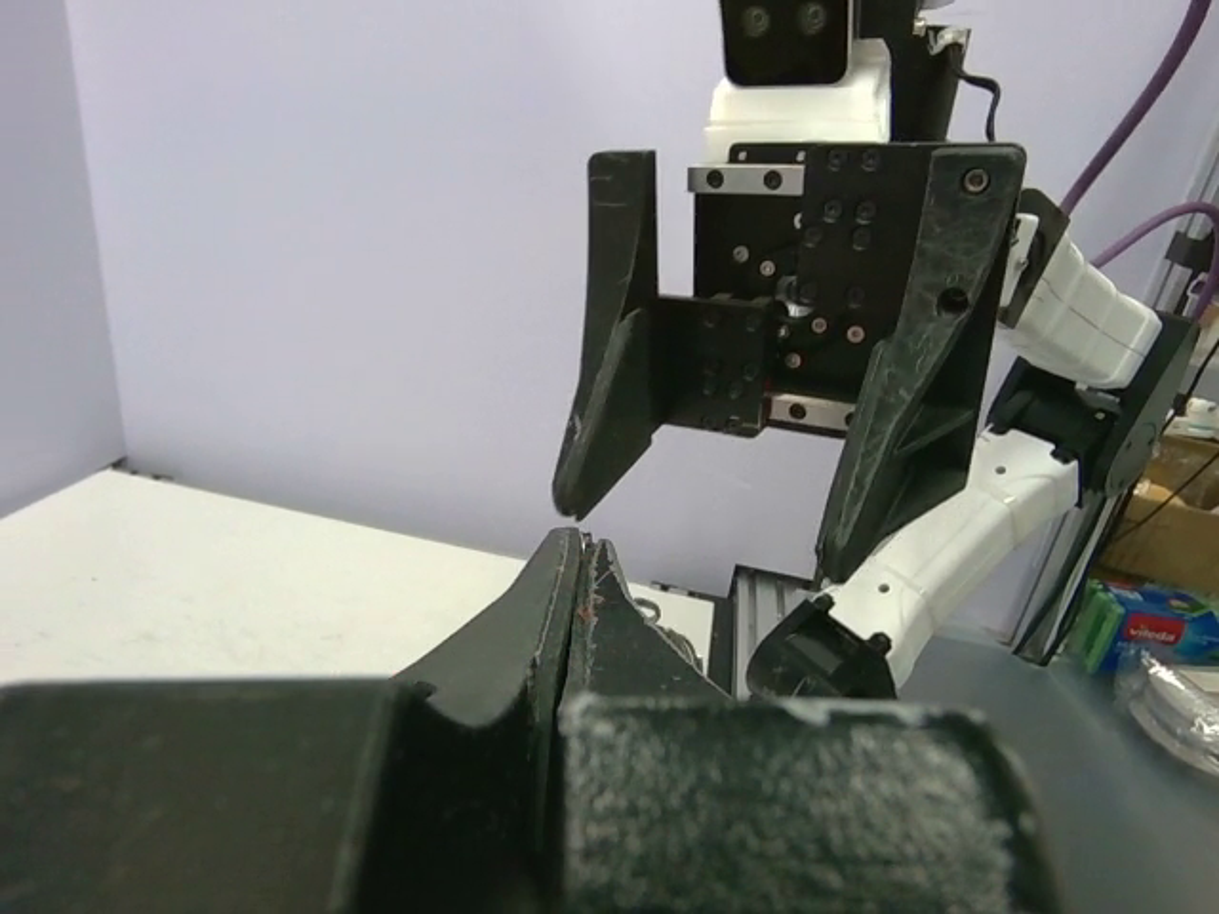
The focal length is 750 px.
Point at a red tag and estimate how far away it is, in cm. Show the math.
Location: (1145, 627)
Endpoints: (1126, 626), (1183, 632)
Size in pixels = √((1183 - 1126)² + (632 - 626)²) = 57 px
Actual size ≈ 5.2 cm
Distance = focal length · actual size / size in pixels = 750 · 5.2 / 57 = 68.4 cm
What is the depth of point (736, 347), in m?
0.228
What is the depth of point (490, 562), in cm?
77.7
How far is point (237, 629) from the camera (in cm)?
62.8
